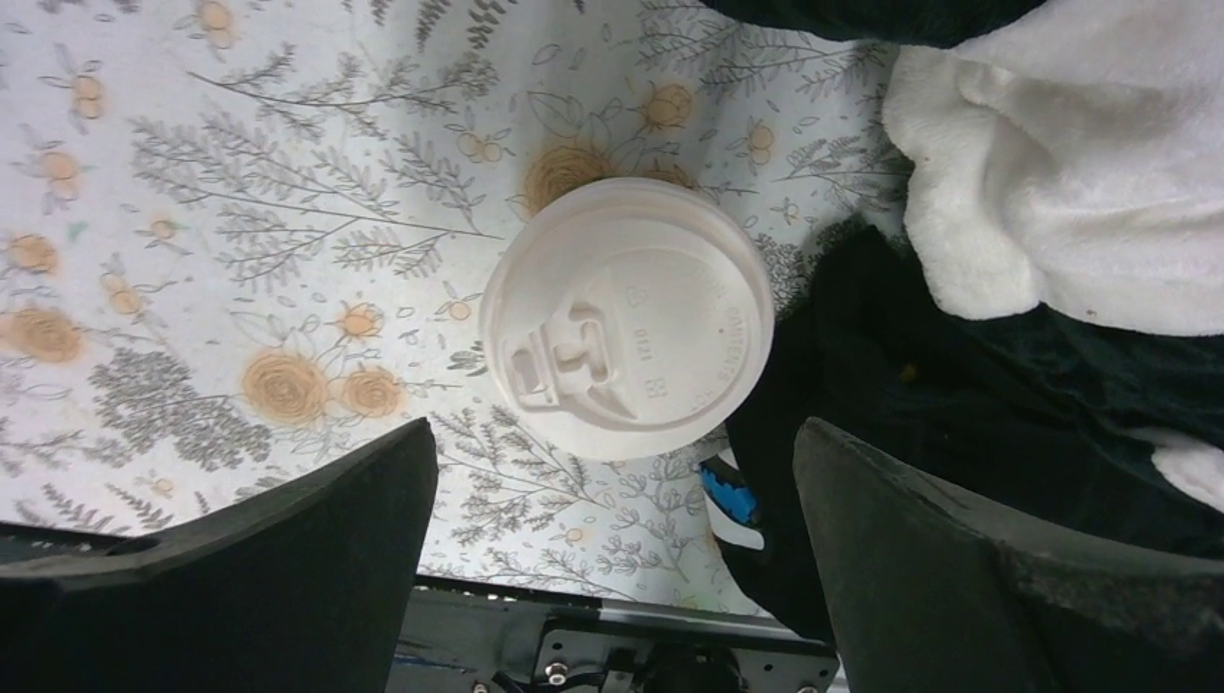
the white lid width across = 83 millimeters.
